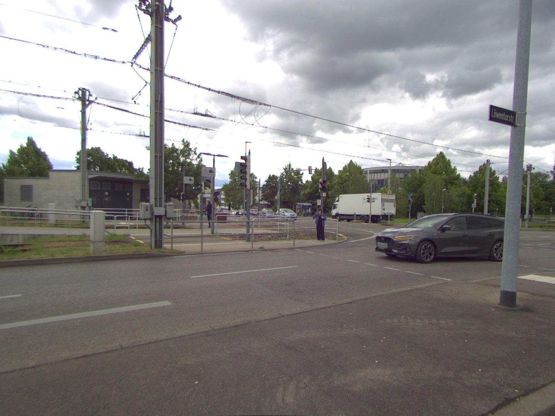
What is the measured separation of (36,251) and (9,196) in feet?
81.1

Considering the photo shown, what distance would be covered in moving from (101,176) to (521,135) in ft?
94.7

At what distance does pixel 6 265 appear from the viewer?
7830 millimetres

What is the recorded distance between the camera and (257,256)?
9.97 metres

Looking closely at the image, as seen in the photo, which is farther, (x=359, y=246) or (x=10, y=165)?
(x=10, y=165)

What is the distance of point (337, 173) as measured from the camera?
75.9 meters

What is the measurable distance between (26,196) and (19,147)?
16801mm

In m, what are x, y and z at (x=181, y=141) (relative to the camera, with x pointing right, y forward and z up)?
(-9.34, 32.71, 6.17)

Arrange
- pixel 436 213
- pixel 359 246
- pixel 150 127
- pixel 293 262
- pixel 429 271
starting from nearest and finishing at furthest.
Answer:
pixel 429 271 < pixel 293 262 < pixel 150 127 < pixel 359 246 < pixel 436 213

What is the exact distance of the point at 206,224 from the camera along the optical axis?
929 inches

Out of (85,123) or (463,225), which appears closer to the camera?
(463,225)

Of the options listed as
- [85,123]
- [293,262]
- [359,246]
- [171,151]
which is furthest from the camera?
[171,151]

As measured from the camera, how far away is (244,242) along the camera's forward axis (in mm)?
13647

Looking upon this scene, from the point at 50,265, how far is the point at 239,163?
8.62 m

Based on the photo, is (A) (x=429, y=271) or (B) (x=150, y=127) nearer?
(A) (x=429, y=271)

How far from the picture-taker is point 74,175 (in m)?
26.3

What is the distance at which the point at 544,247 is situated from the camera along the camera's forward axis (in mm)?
14761

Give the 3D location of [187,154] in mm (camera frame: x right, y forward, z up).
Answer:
(-9221, 34454, 5255)

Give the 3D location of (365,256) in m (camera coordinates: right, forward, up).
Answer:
(2.74, 10.78, -1.45)

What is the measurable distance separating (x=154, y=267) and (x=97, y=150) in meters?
48.0

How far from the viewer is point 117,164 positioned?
56700 mm

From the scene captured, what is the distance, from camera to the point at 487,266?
9.35 metres

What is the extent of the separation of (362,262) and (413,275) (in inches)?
67.6
